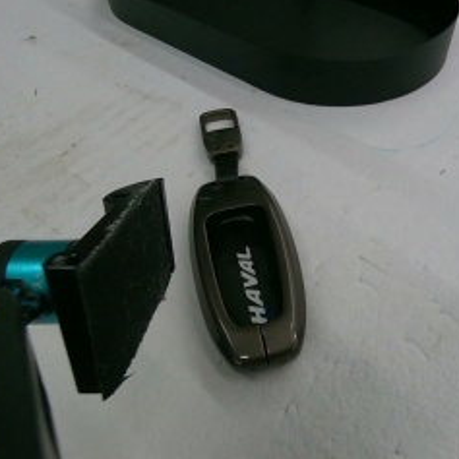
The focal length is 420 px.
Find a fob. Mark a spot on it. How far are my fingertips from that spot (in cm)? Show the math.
Where the fingertips would meet: at (325, 250), depth ~ 11.2 cm
Fob: at (244, 256), depth ~ 16.1 cm
Forward = object depth - fingertip depth = 16.1 - 11.2 = 4.9 cm
Right of the fingertips ~ -2.7 cm
Down from the fingertips ~ 0.5 cm
Straight-line distance = sqrt(forward**2 + right**2 + down**2) = sqrt(4.9**2 + (-2.7)**2 + 0.5**2) = 5.6 cm
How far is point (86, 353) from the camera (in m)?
0.071
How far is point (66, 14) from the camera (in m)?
0.339
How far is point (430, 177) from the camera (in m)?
0.207
